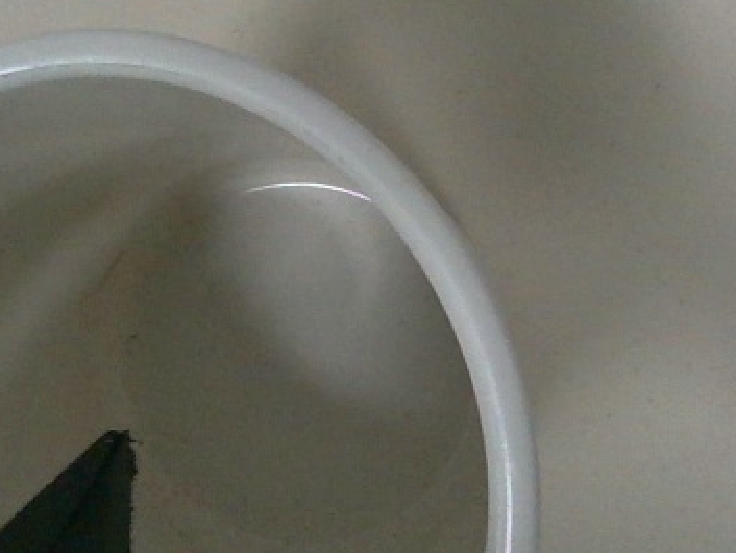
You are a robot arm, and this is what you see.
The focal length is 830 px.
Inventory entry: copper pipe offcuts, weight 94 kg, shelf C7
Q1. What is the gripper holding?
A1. It doesn't appear to be holding anything.

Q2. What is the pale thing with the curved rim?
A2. It looks like a round, open container, such as a cup or bowl, seen from above.

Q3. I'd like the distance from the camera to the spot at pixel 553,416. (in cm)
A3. Looking through the camera, the spot at pixel 553,416 is about 16.6 cm away.

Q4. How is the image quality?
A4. Dim, soft and a bit grainy

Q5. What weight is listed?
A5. The listed weight is 94 kg.

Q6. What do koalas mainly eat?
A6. Eucalyptus leaves

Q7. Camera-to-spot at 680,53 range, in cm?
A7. Relative to the camera, the spot at 680,53 sits at a depth of 16.0 cm.

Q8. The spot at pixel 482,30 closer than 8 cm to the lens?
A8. No

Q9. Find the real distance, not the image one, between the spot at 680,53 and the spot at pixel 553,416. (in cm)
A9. Measured point to point, the spot at 680,53 and the spot at pixel 553,416 are 7.5 cm apart.

